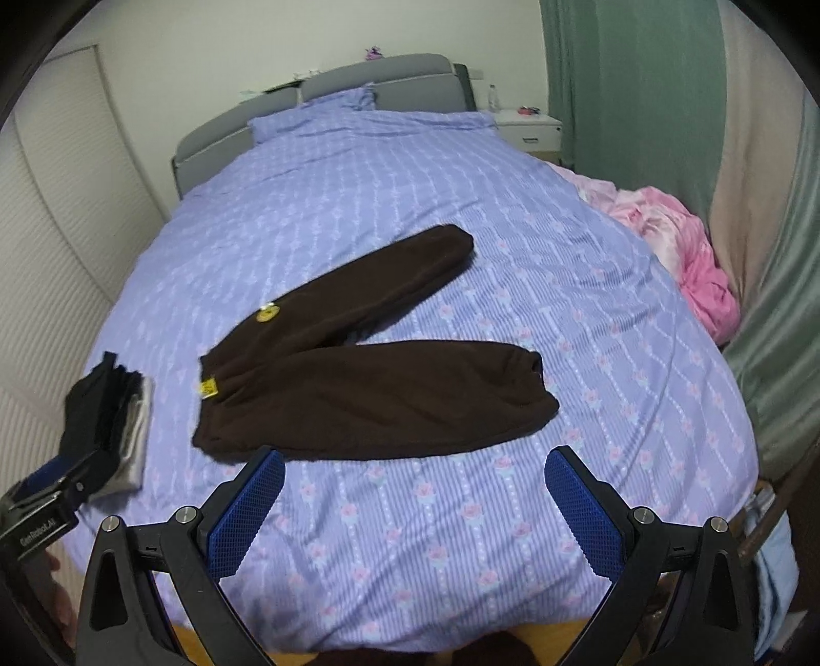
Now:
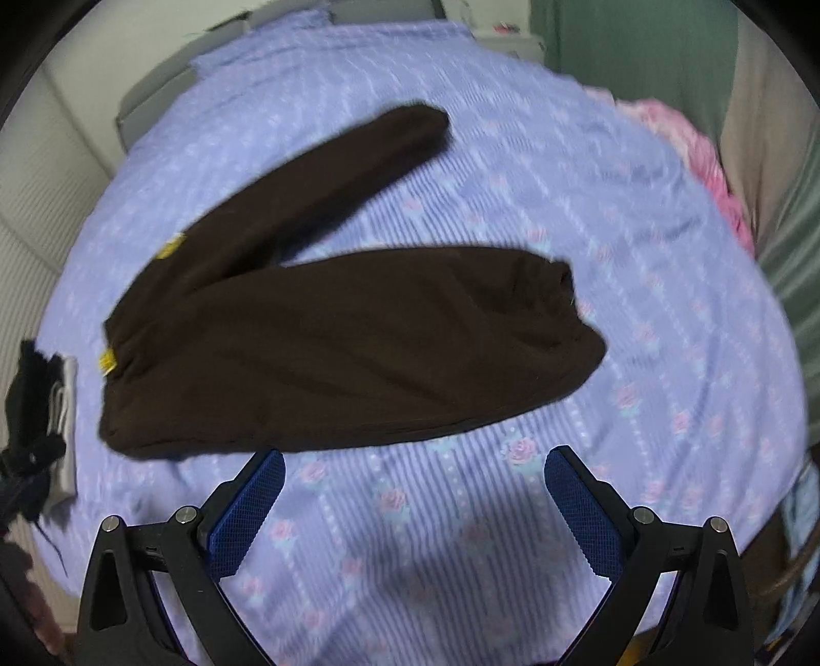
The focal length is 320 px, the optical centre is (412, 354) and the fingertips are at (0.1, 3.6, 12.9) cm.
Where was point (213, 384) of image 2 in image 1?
[308, 414]
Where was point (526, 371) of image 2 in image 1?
[507, 418]
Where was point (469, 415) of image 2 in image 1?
[472, 440]
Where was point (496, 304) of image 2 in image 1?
[492, 379]
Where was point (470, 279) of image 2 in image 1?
[477, 364]
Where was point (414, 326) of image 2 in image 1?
[444, 389]
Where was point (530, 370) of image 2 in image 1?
[509, 417]
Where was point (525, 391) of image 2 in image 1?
[505, 428]
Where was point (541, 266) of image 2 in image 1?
[522, 357]
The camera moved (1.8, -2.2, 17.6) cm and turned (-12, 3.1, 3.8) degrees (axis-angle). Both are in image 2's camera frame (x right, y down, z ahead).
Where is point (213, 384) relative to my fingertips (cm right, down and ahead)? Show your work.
Same point in image 1: (308, 414)
Lens distortion: too large to triangulate
Estimated depth ≈ 24.8 cm
Right of the camera ≈ -18.0 cm
Down from the camera ≈ 2.7 cm
From the fingertips = (right, down, depth) - fingertips = (-18.0, 2.7, 24.8) - (0.1, 3.6, 12.9) = (-18.1, -0.9, 11.9) cm
Would closing now pinch that exact spot? no
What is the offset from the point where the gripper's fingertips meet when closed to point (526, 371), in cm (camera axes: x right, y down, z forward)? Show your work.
Same point in image 1: (507, 418)
Lens distortion: small
Without the rotation = (507, 418) rotated by (12, -3.1, -3.8) degrees = (489, 344)
Shift in x = 489 - 526 = -37 px
Pixels from centre = 489 - 412 = 77 px
Depth = (focal length × move right - pixels from centre × move ahead) / shift = (320 × 1.8 - 77 × 17.6) / (-37) = (576 - 1355.2) / (-37) = -779.2 / (-37) = 21.1 cm
Right of the camera ≈ 7.9 cm
Down from the camera ≈ 1.2 cm
From the fingertips = (right, down, depth) - fingertips = (7.9, 1.2, 21.1) - (0.1, 3.6, 12.9) = (7.8, -2.4, 8.2) cm
Would closing now pinch that exact spot? no
